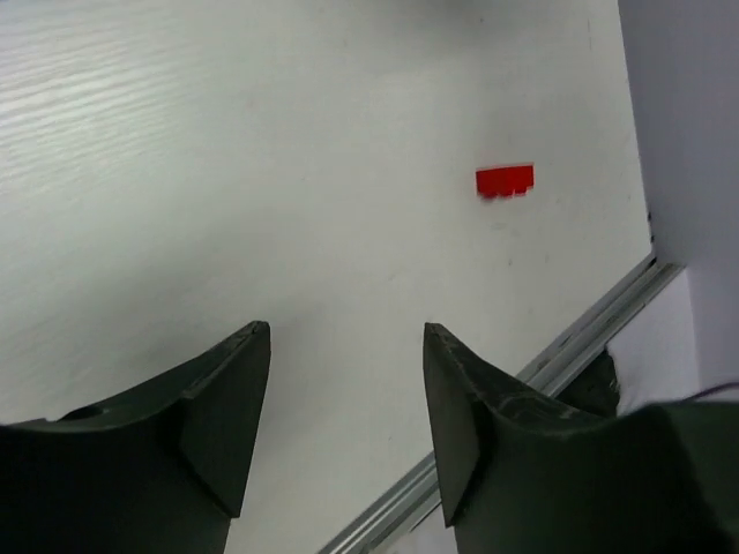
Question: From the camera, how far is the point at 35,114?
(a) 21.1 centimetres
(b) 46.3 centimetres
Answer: a

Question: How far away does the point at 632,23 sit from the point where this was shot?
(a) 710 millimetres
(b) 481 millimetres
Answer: b

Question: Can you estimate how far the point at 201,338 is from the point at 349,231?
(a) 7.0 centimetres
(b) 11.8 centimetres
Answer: b

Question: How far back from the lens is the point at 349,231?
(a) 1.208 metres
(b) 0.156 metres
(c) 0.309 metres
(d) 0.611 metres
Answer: c

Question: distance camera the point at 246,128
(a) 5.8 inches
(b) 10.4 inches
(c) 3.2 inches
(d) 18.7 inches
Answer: b

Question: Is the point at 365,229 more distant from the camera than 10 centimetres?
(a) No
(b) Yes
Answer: b

